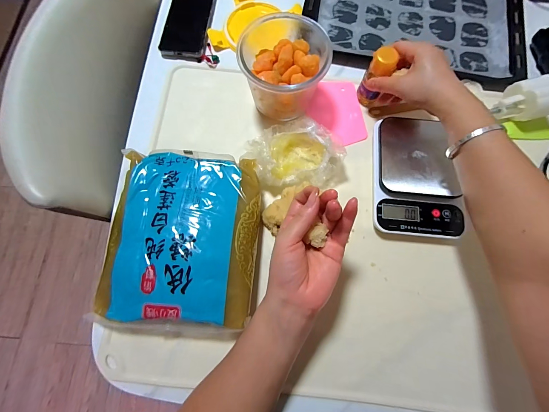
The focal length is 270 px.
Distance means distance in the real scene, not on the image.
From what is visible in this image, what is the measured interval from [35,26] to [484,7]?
0.771 m

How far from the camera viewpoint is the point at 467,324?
14.10 inches

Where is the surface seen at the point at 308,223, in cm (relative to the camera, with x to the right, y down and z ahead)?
(3.3, 1.7, 25.9)

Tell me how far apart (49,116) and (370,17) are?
22.57 inches

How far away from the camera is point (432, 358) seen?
349mm

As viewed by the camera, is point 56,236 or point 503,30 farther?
point 56,236

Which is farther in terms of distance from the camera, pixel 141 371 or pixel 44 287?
pixel 44 287

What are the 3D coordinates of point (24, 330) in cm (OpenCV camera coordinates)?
(-97.5, 48.5, 103.4)

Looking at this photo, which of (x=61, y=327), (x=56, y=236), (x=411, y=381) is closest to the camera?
(x=411, y=381)

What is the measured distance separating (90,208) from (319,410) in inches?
15.96

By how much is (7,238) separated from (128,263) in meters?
1.225

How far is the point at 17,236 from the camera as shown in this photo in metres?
1.121

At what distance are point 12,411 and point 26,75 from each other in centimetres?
124.5

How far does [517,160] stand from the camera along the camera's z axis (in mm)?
281

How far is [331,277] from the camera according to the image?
0.888 ft

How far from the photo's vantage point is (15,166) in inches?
13.05

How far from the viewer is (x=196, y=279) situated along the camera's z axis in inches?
12.53

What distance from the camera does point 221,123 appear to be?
449 millimetres

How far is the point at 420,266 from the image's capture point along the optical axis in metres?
0.379

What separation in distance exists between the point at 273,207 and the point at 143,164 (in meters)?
0.193

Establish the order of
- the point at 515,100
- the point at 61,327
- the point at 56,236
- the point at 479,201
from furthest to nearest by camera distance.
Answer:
1. the point at 56,236
2. the point at 61,327
3. the point at 515,100
4. the point at 479,201

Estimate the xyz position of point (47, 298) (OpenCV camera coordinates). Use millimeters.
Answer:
(-917, 373, 1074)

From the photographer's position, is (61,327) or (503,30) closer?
(503,30)
